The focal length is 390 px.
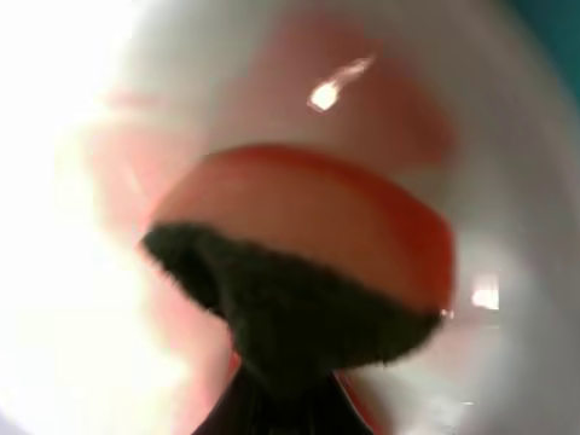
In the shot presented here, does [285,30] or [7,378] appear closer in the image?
[285,30]

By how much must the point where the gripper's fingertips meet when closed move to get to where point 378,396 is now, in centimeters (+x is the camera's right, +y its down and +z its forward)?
(2.4, 1.1, 0.5)

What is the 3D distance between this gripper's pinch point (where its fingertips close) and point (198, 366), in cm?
2.6

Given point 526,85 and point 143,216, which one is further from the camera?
point 143,216

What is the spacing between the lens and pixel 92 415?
0.124 metres

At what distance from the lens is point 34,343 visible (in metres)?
0.115

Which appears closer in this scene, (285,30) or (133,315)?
(285,30)

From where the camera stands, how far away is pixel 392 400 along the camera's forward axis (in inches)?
3.92

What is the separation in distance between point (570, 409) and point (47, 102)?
0.138 metres

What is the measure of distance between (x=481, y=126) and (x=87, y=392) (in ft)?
0.421

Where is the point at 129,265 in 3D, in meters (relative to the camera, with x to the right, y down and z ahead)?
(-0.040, 0.012, 0.097)

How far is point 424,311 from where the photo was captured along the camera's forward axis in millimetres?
87

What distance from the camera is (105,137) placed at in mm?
85

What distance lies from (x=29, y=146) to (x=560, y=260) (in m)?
0.117

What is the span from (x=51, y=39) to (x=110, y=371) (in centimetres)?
8.9

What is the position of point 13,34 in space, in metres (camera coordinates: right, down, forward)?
(-0.057, -0.038, 0.079)

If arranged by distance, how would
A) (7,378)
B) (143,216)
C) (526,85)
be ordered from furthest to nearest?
(7,378) → (143,216) → (526,85)

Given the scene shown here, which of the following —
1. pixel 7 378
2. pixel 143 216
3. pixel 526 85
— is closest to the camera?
pixel 526 85

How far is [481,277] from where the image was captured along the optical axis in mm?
83

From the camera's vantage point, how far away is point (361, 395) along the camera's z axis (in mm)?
100

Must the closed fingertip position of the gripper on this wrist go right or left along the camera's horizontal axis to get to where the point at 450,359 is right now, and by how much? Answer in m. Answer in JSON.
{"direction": "right", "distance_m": 0.039}

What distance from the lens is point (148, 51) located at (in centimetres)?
7.6

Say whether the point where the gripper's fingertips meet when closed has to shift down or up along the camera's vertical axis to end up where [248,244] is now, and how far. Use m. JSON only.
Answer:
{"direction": "up", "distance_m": 0.029}

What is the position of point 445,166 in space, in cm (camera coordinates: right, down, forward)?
(3.0, -1.0, 7.7)

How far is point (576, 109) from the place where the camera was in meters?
0.069

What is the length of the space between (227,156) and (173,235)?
0.071 feet
